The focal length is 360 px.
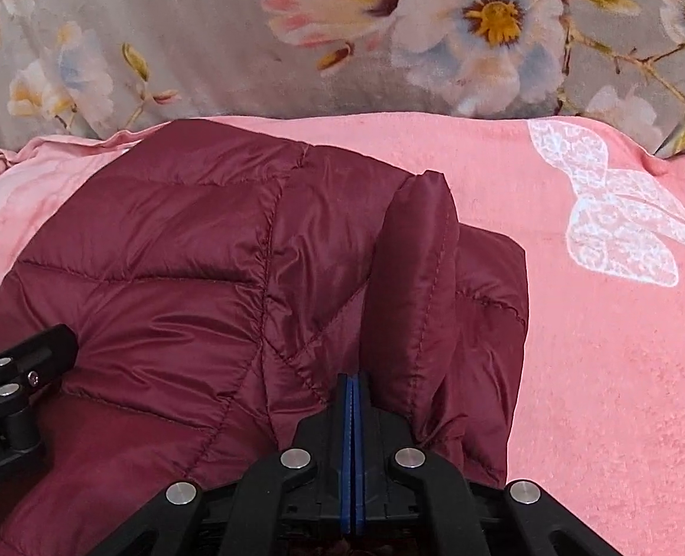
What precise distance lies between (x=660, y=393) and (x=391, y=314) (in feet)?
0.55

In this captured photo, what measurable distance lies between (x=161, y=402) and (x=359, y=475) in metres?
0.07

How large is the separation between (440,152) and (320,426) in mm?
327

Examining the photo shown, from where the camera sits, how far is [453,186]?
32.1cm

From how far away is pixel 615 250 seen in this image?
0.23 m

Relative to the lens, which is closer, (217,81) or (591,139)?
(591,139)

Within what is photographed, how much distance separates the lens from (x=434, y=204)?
10.9 cm

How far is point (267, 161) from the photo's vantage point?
15.6 centimetres

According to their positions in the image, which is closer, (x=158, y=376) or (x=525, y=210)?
(x=158, y=376)

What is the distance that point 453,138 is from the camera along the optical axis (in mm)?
362

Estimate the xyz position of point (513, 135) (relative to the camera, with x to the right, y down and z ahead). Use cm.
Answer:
(19.4, -16.5, 36.6)

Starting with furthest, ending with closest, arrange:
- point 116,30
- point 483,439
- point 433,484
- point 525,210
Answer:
point 116,30 > point 525,210 > point 483,439 > point 433,484

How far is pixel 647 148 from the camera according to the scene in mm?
350

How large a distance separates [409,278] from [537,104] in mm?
426

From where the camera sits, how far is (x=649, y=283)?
199 millimetres

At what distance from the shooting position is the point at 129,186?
0.15 metres

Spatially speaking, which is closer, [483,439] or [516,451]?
[483,439]

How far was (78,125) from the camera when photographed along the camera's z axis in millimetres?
471

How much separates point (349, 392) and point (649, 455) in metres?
0.15

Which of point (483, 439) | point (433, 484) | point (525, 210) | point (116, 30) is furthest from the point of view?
point (116, 30)

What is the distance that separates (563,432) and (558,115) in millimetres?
428

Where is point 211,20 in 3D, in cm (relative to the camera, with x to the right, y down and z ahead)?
(-16.1, -31.4, 34.6)

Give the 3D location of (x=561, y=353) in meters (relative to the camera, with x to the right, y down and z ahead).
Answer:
(0.117, 0.040, 0.169)
